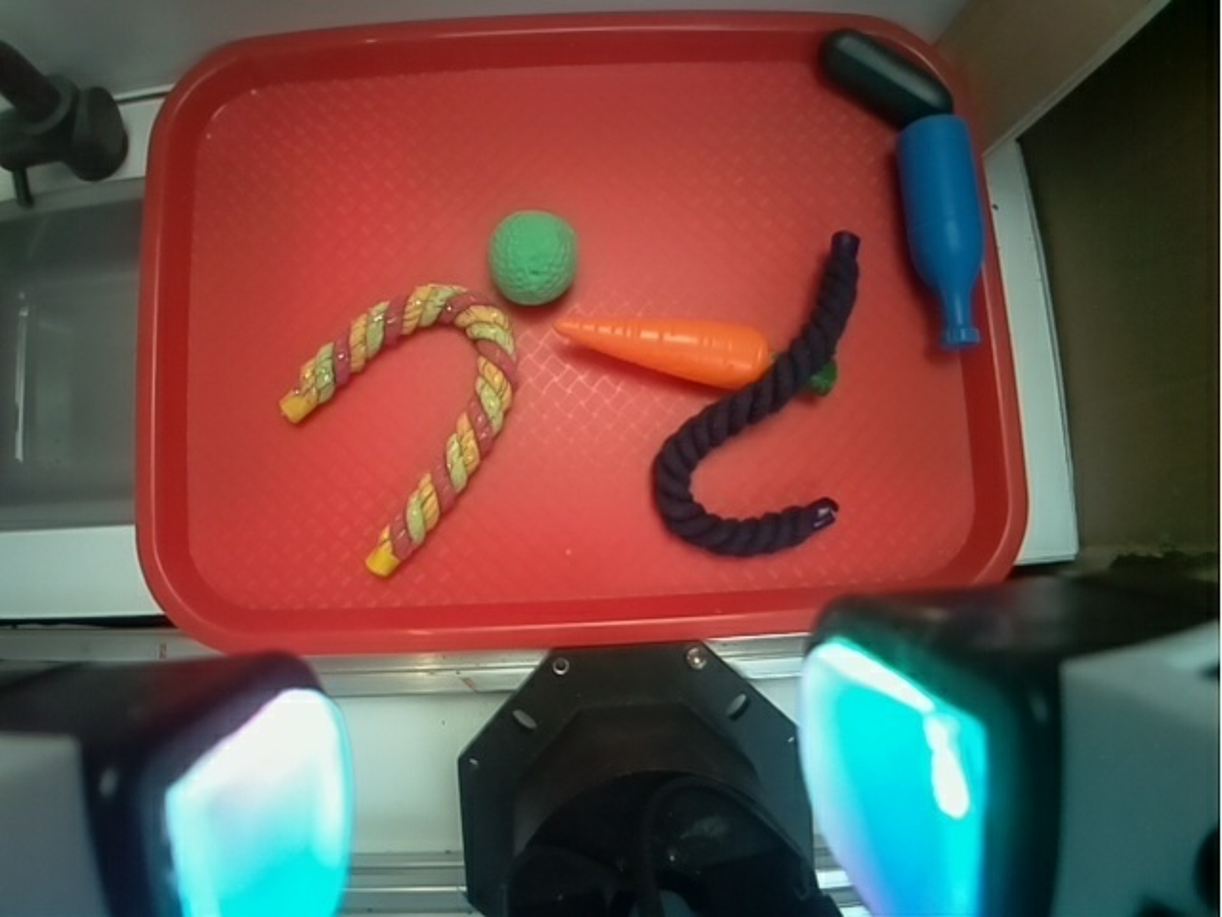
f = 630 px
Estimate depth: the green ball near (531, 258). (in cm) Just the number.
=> 26.8
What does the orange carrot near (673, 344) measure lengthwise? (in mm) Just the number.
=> 81
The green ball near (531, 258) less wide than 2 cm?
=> No
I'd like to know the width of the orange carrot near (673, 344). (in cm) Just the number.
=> 2.3
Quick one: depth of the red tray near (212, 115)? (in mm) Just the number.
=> 291
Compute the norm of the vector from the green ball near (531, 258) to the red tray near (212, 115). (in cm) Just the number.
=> 18.1
